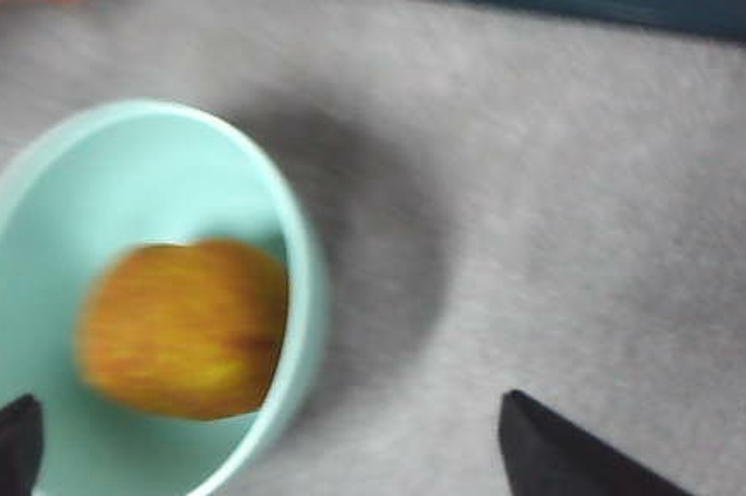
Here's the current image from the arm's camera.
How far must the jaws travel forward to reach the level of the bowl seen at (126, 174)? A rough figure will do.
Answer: 14 cm.
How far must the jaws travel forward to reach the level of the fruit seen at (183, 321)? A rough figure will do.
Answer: 9 cm.
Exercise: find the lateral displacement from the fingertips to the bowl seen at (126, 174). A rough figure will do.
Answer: Left 5 cm.
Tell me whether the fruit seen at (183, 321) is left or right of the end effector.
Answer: Left.
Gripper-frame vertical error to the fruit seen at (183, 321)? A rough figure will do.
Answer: Down 3 cm.
